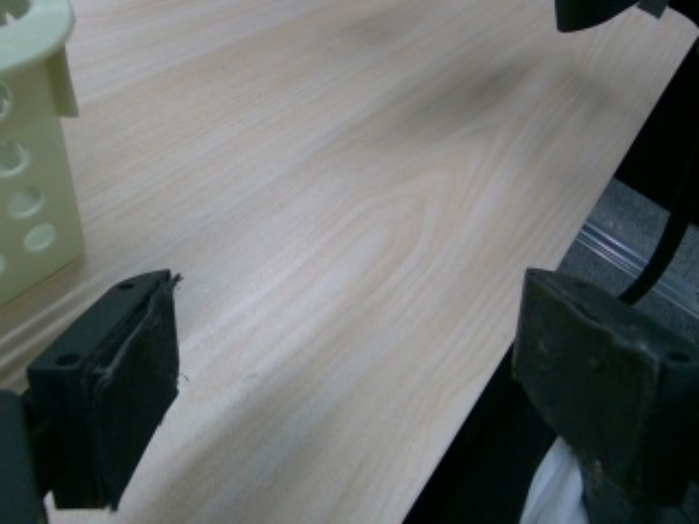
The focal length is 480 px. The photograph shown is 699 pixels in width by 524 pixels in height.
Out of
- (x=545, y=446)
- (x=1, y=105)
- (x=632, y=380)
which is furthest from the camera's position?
(x=545, y=446)

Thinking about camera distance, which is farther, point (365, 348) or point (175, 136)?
point (175, 136)

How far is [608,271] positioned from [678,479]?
1.226 metres

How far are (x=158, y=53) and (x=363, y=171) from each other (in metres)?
0.115

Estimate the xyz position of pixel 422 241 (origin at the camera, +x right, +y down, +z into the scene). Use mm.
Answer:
(29, -8, 195)

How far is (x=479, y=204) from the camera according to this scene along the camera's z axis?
0.218m

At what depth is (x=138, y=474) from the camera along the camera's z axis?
0.118 metres

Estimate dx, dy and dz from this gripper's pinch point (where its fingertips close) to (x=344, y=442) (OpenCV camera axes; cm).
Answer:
(-0.2, 4.5, 2.5)

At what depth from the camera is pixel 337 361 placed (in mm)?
153

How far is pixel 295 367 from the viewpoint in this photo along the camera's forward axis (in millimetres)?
147

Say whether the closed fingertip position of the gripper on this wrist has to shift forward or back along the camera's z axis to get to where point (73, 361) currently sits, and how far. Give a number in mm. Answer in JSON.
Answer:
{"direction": "back", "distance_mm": 52}

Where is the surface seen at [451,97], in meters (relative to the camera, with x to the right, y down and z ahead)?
(0.055, -0.090, 0.264)

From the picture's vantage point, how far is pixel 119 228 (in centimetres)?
15.8

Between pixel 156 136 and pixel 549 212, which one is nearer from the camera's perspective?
pixel 156 136

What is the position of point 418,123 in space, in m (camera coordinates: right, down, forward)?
(0.034, -0.070, 0.241)

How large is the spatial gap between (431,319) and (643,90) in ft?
0.878

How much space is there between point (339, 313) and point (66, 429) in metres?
0.109

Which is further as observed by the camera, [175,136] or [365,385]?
[175,136]

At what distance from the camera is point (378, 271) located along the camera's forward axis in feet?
0.589

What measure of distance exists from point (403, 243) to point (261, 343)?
73 mm

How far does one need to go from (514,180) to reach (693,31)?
0.318 meters

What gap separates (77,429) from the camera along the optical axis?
0.060 metres

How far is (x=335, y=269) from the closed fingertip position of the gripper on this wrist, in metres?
0.060

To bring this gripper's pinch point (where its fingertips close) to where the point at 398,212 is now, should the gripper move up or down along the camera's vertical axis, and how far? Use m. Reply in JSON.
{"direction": "up", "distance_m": 0.028}

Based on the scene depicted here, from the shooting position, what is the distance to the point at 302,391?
14.4 cm

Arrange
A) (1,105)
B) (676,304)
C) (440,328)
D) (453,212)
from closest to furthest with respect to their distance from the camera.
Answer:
(1,105), (440,328), (453,212), (676,304)

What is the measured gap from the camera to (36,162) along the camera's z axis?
106mm
